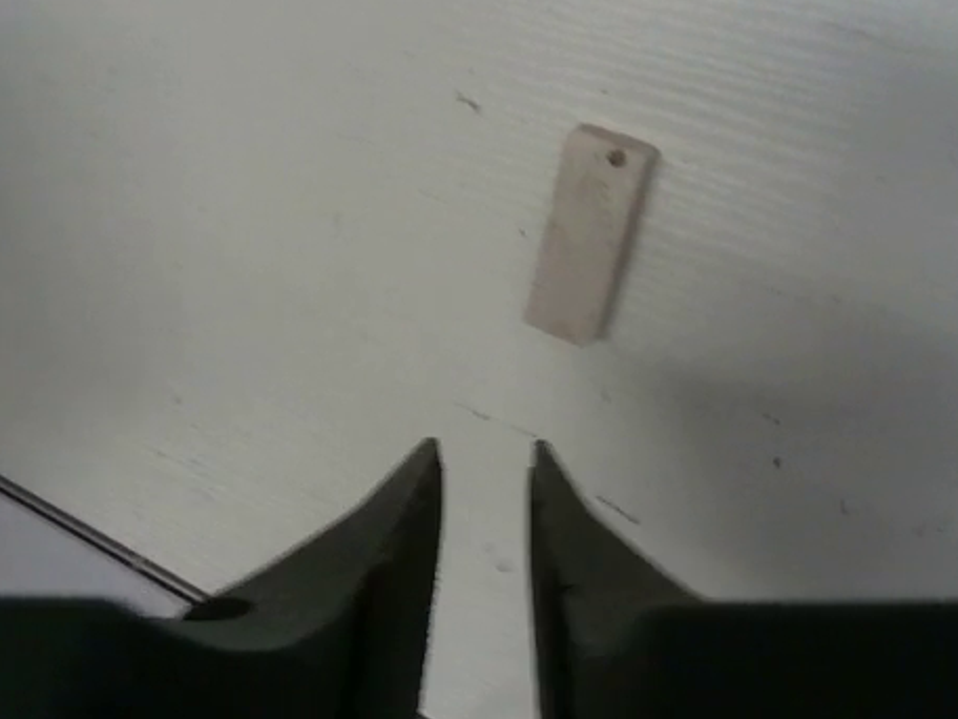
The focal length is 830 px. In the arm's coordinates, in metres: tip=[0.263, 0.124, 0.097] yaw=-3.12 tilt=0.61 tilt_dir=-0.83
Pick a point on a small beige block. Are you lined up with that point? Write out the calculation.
Small beige block: pixel (591, 234)
Spot straight below the gripper: (631, 302)
Error right in the picture ≈ -0.009 m
Error up in the picture ≈ 0.020 m
Picture right, in the arm's axes = (cos(yaw), sin(yaw)) = (cos(-3.12), sin(-3.12)) = (-1.000, -0.022)
Picture up, in the arm's axes = (-sin(yaw), cos(yaw)) = (0.022, -1.000)
Move = error right · picture right + error up · picture up = -0.009 · (-1.000, -0.022) + 0.020 · (0.022, -1.000) = (0.009, -0.020) m
New position = tip + move = (0.263, 0.124) + (0.009, -0.020) = (0.272, 0.104) m
Distance to move = √(0.009² + (-0.020)²) = 0.022 m
Lined up (within 0.02 m)? 0.022 ≥ 0.02, so no
